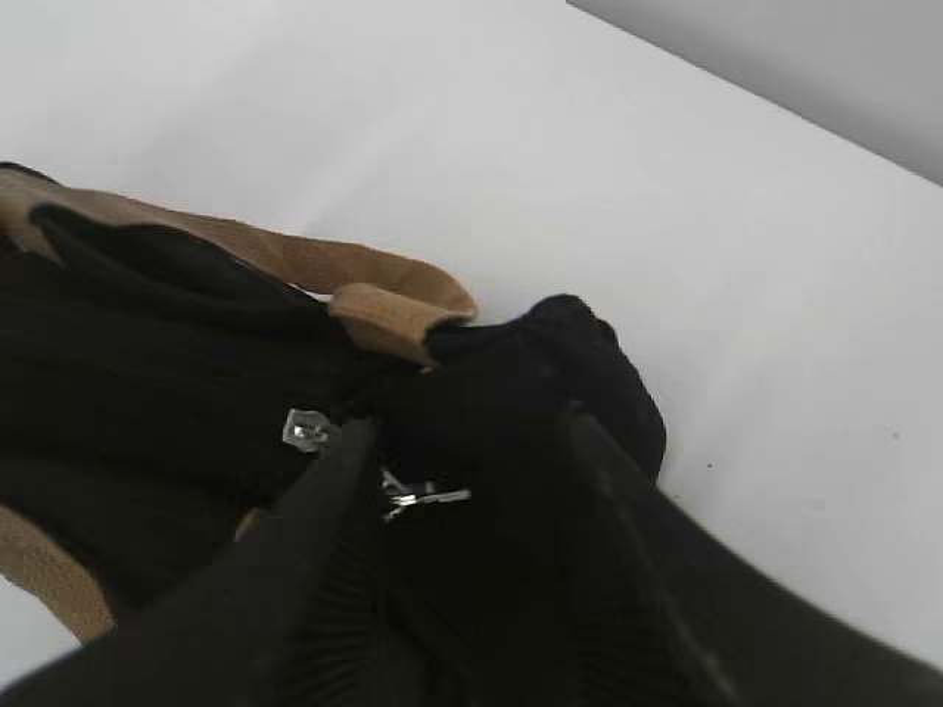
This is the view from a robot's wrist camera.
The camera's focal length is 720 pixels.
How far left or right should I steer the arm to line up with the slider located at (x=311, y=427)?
3.2 centimeters to the left, more or less.

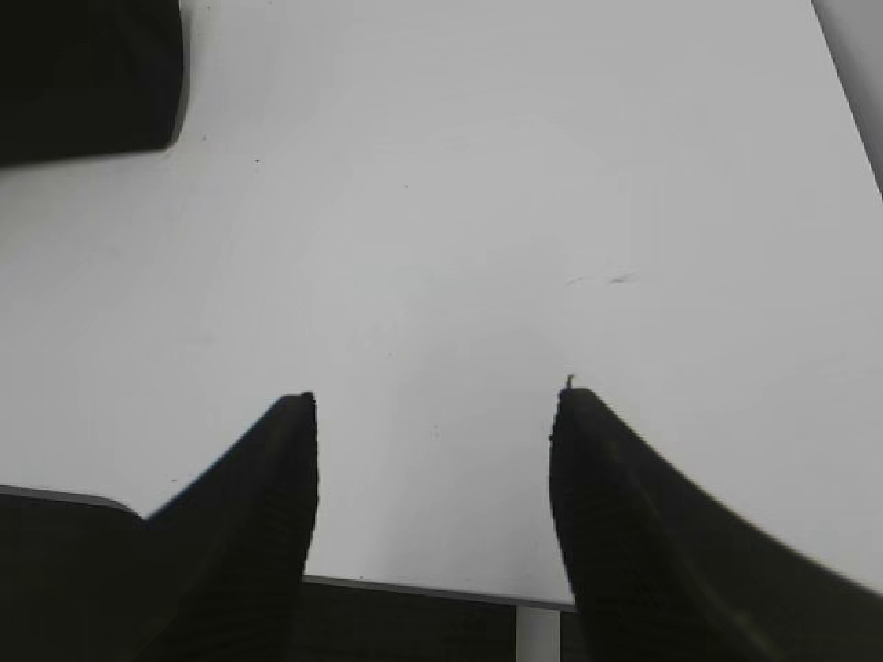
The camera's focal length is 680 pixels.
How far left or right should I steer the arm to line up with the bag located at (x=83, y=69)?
19.5 centimeters to the left, more or less.

